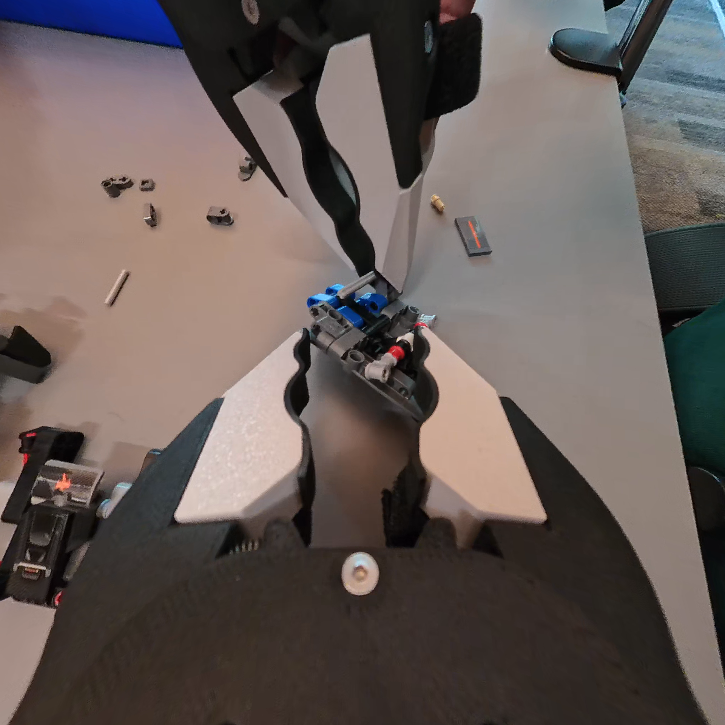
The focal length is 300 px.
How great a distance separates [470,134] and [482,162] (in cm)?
3.3

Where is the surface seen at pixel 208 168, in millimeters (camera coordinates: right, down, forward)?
(-112, -141, 221)

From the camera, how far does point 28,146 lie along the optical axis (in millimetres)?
219

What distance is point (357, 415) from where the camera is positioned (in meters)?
0.162

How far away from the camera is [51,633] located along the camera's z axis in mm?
46

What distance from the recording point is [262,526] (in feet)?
0.214

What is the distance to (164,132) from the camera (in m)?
0.232

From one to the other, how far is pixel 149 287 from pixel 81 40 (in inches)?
10.98

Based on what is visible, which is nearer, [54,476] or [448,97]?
[448,97]

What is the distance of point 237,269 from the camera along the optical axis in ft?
0.629

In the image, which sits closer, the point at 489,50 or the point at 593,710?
the point at 593,710

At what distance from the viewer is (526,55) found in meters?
0.299

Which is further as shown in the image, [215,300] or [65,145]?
[65,145]

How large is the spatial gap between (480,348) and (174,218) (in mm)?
216

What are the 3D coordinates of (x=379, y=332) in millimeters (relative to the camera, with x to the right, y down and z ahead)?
(8, -15, 151)

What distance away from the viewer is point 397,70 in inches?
3.22

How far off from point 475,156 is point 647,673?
0.293 m

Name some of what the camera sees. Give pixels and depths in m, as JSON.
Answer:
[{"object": "loose grey axle", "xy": [116, 287], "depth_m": 0.179}, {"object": "tan pin", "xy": [437, 203], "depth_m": 0.215}, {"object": "lego assembly", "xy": [364, 341], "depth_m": 0.140}, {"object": "flat dark tile", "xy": [473, 236], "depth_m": 0.208}, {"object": "grey tabletop", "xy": [529, 274], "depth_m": 0.203}]
